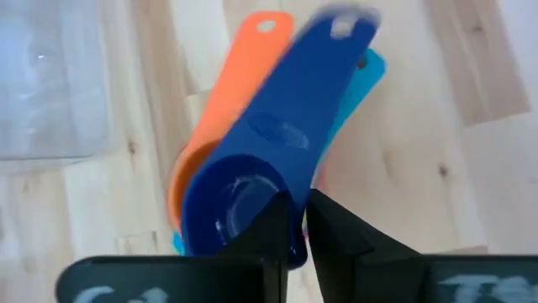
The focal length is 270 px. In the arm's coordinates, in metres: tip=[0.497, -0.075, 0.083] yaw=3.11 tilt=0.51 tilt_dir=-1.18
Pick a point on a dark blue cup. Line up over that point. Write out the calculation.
Dark blue cup: pixel (277, 160)
Spot straight below the gripper: (313, 195)
Error right in the picture ≈ -0.009 m
Error up in the picture ≈ 0.018 m
Picture right, in the arm's axes = (cos(yaw), sin(yaw)) = (cos(3.11), sin(3.11)) = (-1.000, 0.032)
Picture up, in the arm's axes = (-sin(yaw), cos(yaw)) = (-0.032, -1.000)
Move = error right × picture right + error up × picture up = -0.009 × (-1.000, 0.032) + 0.018 × (-0.032, -1.000) = (0.008, -0.018) m
Target = tip + move = (0.497, -0.075) + (0.008, -0.018) = (0.505, -0.093) m
Length of the move = √(0.008² + (-0.018)²) = 0.01970 m
Lined up before the move (within 0.02 m)? 0.01970 < 0.02, so yes
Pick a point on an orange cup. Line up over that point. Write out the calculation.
Orange cup: pixel (220, 126)
Spot straight below the gripper: (313, 195)
Error right in the picture ≈ -0.039 m
Error up in the picture ≈ 0.036 m
Picture right, in the arm's axes = (cos(yaw), sin(yaw)) = (cos(3.11), sin(3.11)) = (-1.000, 0.032)
Picture up, in the arm's axes = (-sin(yaw), cos(yaw)) = (-0.032, -1.000)
Move = error right × picture right + error up × picture up = -0.039 × (-1.000, 0.032) + 0.036 × (-0.032, -1.000) = (0.038, -0.037) m
Target = tip + move = (0.497, -0.075) + (0.038, -0.037) = (0.535, -0.112) m
Length of the move = √(0.038² + (-0.037)²) = 0.053 m
Lined up before the move (within 0.02 m)? 0.053 ≥ 0.02, so no
